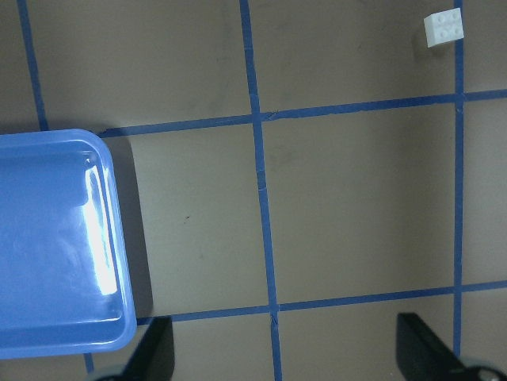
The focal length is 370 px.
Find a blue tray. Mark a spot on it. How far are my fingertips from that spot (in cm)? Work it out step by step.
Where the fingertips would meet: at (282, 323), depth ≈ 16.0 cm
Blue tray: at (66, 291), depth ≈ 46.0 cm
Forward = object depth − fingertip depth = 46.0 − 16.0 = 30.0 cm
Right of the fingertips ≈ -24.8 cm
Down from the fingertips ≈ 6.9 cm
Straight-line distance = √(forward² + right² + down²) = √(30.0² + (-24.8)² + 6.9²) = 39.5 cm
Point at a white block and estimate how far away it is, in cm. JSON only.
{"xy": [442, 25], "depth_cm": 39.6}
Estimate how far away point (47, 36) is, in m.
0.41
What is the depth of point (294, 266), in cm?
46.2
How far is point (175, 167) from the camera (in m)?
0.44
